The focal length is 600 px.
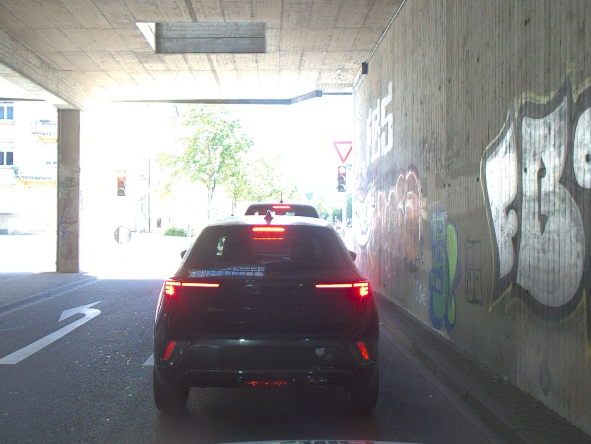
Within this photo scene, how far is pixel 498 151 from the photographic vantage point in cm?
584

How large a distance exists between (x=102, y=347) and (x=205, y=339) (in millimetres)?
3201

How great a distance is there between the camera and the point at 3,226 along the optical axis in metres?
46.9

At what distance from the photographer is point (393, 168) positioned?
10910mm

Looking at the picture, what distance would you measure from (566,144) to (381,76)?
779 centimetres

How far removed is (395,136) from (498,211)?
500 cm

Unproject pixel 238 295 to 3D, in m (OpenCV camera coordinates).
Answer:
(-0.41, 0.50, 4.30)

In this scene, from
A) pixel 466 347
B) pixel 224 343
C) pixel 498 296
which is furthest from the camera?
pixel 466 347

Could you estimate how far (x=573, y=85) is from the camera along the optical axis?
4.40m

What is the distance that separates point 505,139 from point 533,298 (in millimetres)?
1491

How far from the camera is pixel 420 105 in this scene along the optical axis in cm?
886

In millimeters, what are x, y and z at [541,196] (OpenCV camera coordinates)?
(2044, -204, 4951)

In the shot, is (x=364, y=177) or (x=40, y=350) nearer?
(x=40, y=350)

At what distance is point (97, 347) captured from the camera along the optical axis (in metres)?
7.05

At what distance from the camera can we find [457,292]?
7124 mm

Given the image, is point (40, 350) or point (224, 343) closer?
point (224, 343)

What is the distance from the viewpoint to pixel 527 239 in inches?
201

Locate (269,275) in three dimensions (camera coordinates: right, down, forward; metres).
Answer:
(-0.19, 0.37, 4.37)

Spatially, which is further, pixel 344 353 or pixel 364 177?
pixel 364 177

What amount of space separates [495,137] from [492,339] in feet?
6.32

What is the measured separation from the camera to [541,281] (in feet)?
16.3

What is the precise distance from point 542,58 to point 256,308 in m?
3.06

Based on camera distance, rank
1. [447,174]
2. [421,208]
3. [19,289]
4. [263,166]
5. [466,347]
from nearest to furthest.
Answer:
[466,347] < [447,174] < [421,208] < [19,289] < [263,166]
